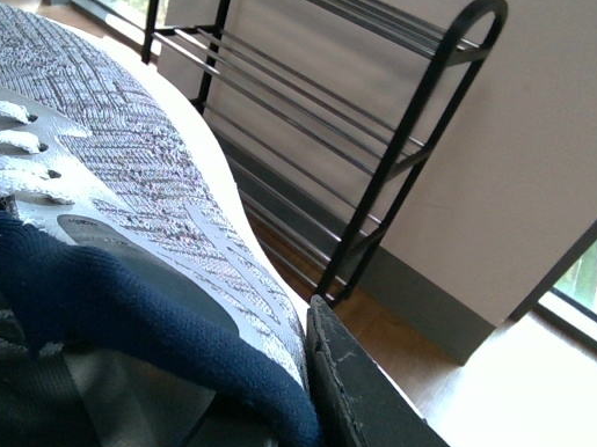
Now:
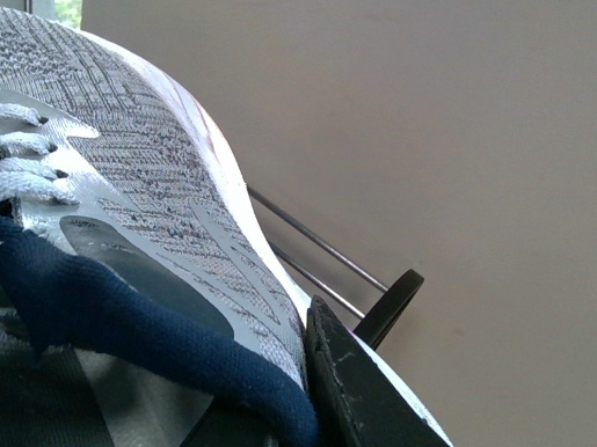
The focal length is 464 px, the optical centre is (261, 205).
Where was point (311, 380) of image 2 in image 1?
on the gripper
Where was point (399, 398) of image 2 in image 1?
on the gripper
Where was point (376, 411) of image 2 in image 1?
on the gripper
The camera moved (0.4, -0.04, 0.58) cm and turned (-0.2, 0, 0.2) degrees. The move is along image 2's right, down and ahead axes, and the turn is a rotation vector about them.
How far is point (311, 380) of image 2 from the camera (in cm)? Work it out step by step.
In image 1: it moves with the camera, so can't triangulate
Depth: about 8.3 cm
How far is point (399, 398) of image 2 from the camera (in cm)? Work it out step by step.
In image 1: it moves with the camera, so can't triangulate
Depth: about 6.8 cm
